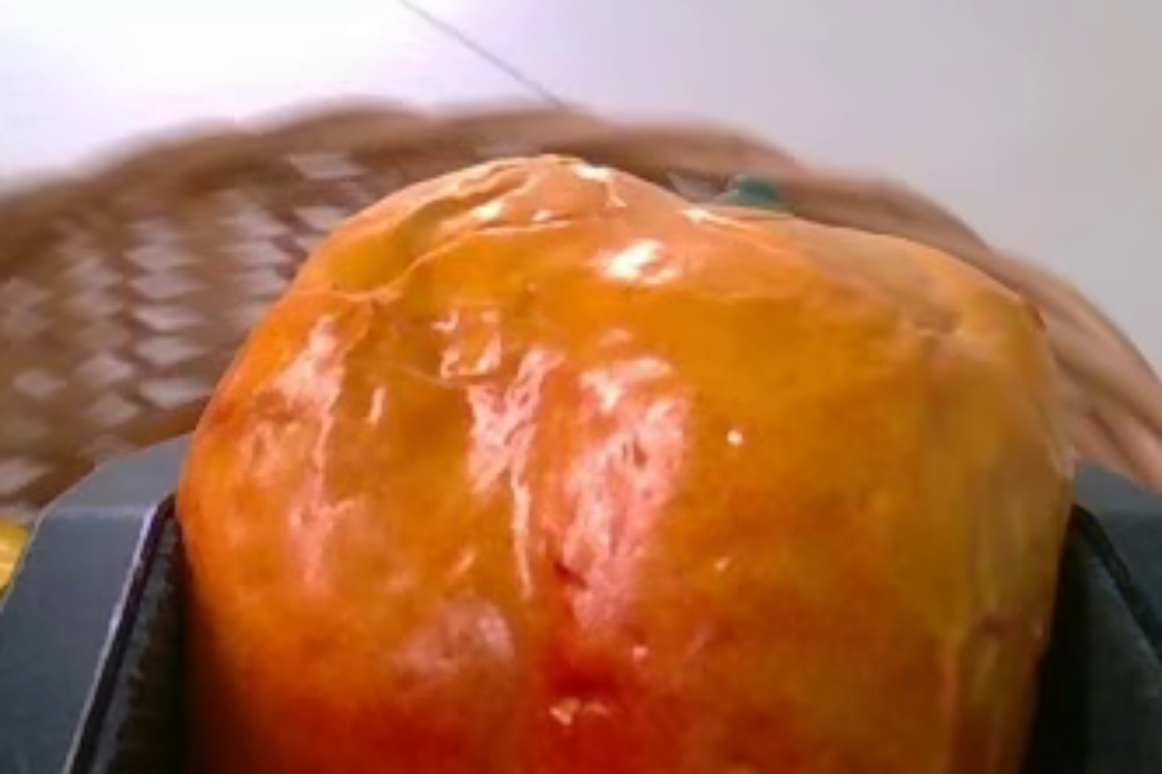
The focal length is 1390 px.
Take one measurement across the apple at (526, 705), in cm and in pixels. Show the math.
True size ~ 4.4 cm
Edges: (194, 705), (1034, 705)
Size in pixels = 1034 - 194 = 840 px
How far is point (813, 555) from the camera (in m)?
0.064
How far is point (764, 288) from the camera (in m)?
0.071
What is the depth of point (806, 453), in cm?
6.5
